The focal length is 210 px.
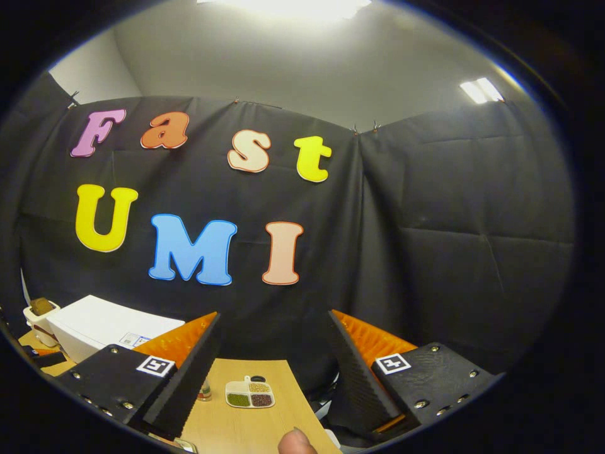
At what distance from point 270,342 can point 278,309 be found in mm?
172

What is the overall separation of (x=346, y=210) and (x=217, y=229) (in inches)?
22.14

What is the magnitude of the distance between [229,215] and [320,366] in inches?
35.73

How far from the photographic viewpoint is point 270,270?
2.463ft

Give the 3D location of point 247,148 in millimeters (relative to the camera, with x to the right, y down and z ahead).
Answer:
(-226, -391, 795)

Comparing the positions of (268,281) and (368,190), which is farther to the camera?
(368,190)

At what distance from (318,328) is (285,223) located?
545mm

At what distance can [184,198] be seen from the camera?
64.7 centimetres

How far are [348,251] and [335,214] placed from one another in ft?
0.646

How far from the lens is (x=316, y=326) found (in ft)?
2.584

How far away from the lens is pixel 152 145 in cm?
59.5

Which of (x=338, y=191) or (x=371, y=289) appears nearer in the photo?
(x=371, y=289)

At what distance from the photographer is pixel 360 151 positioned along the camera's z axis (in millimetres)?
1009

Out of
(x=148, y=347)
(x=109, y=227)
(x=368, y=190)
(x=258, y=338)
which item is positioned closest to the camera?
(x=148, y=347)

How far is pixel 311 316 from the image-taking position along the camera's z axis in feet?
2.583

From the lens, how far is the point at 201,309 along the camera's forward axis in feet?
2.032

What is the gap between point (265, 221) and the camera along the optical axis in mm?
775

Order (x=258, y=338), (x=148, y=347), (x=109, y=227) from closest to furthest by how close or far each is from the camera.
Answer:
(x=148, y=347) → (x=109, y=227) → (x=258, y=338)

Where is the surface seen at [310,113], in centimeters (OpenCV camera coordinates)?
(7.9, -83.2, 111.7)

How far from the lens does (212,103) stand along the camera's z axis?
738 millimetres

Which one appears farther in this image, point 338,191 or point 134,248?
point 338,191

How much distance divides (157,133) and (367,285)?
44.35 inches

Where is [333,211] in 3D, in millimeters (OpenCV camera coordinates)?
(141, -78, 896)
